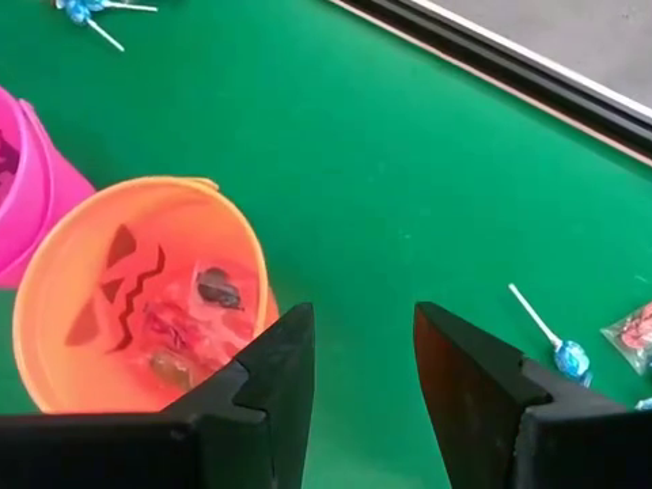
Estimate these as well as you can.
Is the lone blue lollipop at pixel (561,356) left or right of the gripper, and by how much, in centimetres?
It's 15.6 centimetres right.

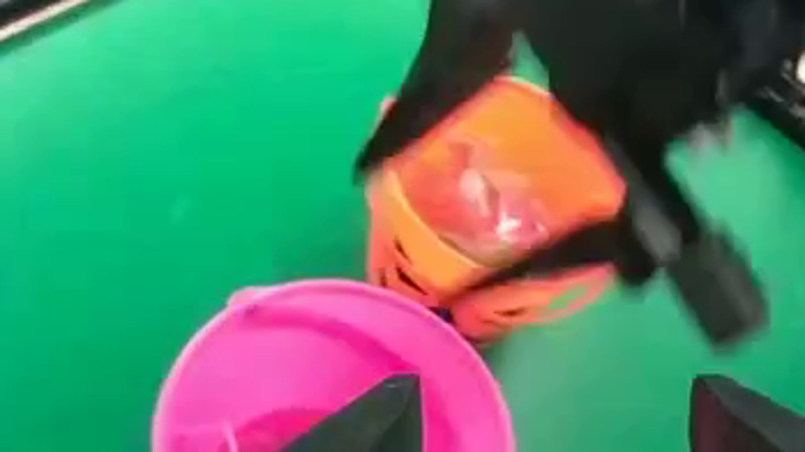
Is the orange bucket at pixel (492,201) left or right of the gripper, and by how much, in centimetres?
It's 1.5 centimetres left.

